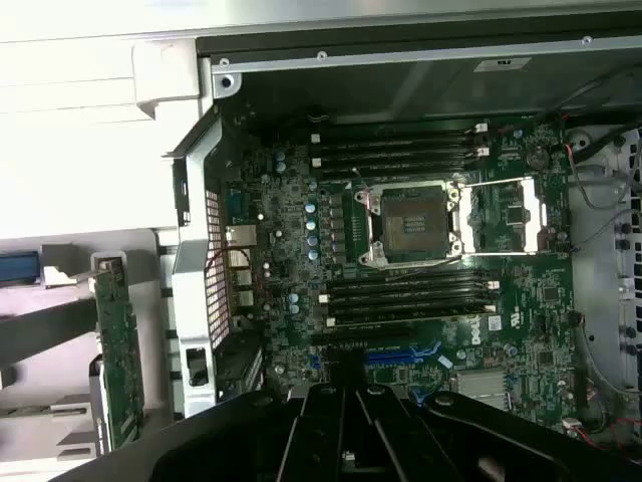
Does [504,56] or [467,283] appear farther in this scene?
[467,283]

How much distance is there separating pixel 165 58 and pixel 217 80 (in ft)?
0.09

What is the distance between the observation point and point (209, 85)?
20.1 centimetres

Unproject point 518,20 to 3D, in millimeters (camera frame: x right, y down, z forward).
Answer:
(103, -117, 202)

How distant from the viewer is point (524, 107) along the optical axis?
0.34 meters

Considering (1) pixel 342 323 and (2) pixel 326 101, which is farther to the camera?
(1) pixel 342 323

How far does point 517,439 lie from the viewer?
83mm

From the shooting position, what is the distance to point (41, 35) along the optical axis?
363 mm

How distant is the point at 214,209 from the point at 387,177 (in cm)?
15.5

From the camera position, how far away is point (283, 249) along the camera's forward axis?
0.35 meters

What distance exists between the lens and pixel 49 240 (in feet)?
1.19

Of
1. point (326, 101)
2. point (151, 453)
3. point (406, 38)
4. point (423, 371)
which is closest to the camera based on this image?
point (151, 453)

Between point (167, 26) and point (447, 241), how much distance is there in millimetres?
325

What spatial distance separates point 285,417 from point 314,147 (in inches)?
10.63

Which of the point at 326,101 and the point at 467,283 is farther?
the point at 467,283

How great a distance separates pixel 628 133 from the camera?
14.34 inches

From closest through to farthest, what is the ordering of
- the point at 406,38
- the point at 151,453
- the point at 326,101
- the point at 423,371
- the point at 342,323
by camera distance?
the point at 151,453
the point at 406,38
the point at 326,101
the point at 342,323
the point at 423,371

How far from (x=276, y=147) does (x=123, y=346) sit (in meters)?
0.21

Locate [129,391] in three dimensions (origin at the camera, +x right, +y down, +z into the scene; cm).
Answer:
(-15.7, 12.0, 32.3)

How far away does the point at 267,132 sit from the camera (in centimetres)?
34.7

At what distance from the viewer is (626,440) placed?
0.36 metres

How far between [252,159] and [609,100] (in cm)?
30.4

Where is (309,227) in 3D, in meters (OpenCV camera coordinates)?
(-0.009, -0.016, 0.343)
